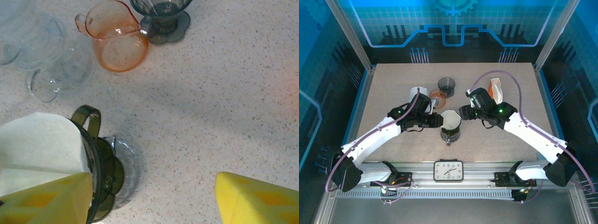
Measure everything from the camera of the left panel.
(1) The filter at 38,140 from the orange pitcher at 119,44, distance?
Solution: 10.9in.
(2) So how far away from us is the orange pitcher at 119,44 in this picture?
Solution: 14.5in.
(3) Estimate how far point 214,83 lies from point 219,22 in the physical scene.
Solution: 5.0in.
